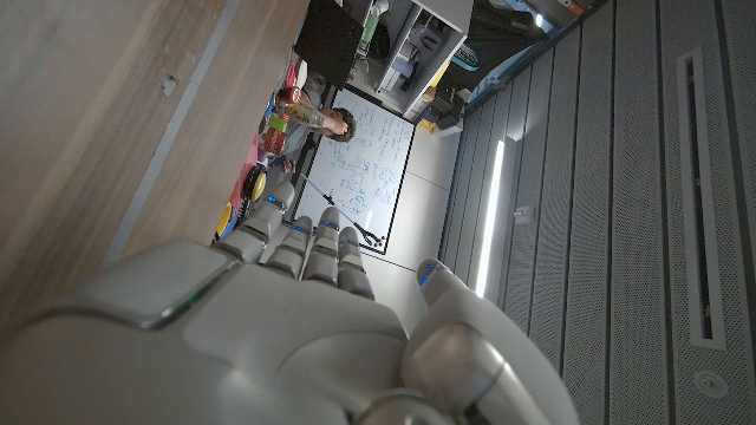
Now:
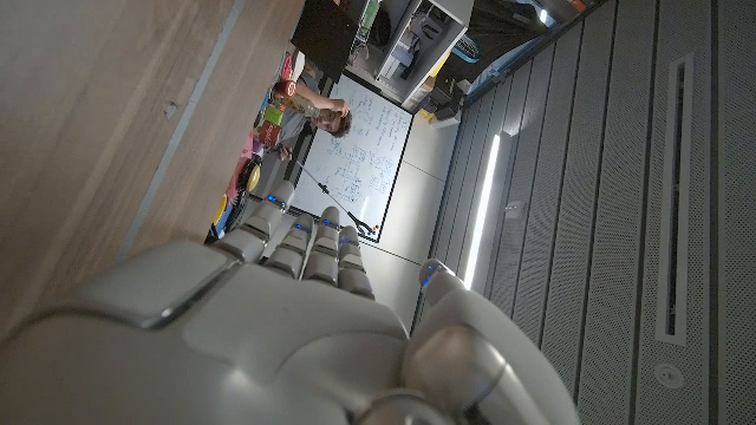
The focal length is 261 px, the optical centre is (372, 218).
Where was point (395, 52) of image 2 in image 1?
[395, 64]
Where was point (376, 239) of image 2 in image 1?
[382, 250]
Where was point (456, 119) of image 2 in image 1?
[458, 128]
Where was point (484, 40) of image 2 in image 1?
[483, 49]
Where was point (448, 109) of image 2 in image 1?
[450, 117]
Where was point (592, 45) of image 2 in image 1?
[593, 47]
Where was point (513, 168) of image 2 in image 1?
[519, 172]
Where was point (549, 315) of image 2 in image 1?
[570, 323]
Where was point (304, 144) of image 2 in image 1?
[307, 157]
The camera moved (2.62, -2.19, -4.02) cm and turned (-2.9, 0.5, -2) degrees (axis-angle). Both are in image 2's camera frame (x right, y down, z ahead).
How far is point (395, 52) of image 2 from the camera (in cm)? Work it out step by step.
Match in image 1: (395, 64)
Lens distortion: small, but non-square pixels can throw off triangulation
Depth by eye ≈ 216.5 cm
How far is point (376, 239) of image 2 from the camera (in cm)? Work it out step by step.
Match in image 1: (382, 250)
Lens distortion: small
Corrected for the turn = (382, 250) rotated by (2.9, -0.5, 2) degrees = (379, 237)
Parallax in x = 379 - 376 = 3 px, too small to triangulate
Depth by eye ≈ 222.1 cm
